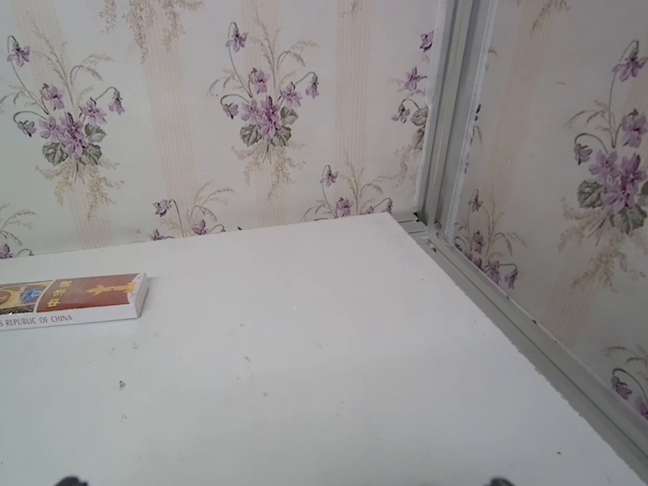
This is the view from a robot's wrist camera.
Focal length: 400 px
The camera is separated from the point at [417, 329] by 33.6 cm.
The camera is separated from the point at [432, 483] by 22.7 cm.
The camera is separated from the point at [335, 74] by 48.3 cm.
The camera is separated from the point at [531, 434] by 25.8 cm.
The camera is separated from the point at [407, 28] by 48.3 cm.
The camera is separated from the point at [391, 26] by 47.8 cm.
